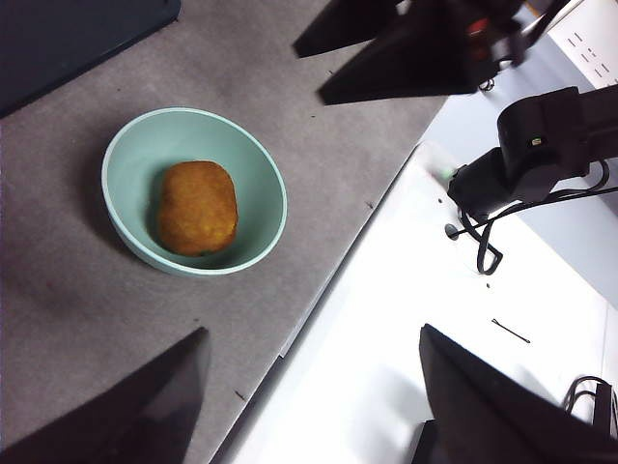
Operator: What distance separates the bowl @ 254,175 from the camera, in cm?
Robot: 32.8 centimeters
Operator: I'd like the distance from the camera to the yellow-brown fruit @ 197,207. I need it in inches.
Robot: 11.4 inches
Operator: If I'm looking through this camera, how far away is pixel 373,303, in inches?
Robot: 15.4 inches
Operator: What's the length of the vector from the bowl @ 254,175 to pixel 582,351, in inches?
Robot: 17.6 inches
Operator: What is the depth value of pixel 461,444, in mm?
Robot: 95 millimeters
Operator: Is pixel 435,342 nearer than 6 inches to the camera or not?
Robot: yes
